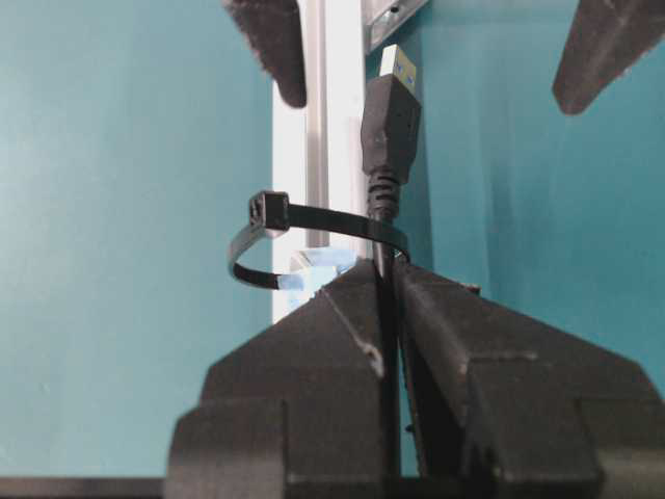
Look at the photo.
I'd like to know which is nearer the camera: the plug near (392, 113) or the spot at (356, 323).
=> spot at (356, 323)
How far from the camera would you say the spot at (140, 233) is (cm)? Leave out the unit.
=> 23.0
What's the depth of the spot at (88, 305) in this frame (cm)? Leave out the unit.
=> 22.4
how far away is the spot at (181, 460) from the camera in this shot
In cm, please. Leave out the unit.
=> 6.4
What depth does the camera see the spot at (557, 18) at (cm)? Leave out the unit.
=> 24.7
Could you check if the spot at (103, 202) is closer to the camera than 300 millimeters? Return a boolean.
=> True
